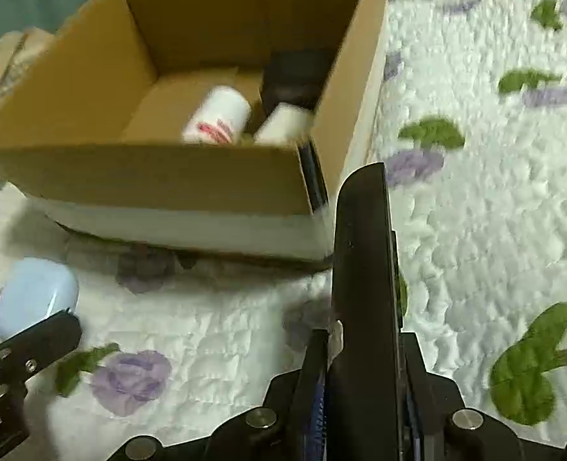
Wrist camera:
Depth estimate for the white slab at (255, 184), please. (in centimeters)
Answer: I can't spot any white slab.
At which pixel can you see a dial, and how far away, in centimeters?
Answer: This photo doesn't show any dial.
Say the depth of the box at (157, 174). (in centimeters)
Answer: Maybe 15.8 cm.
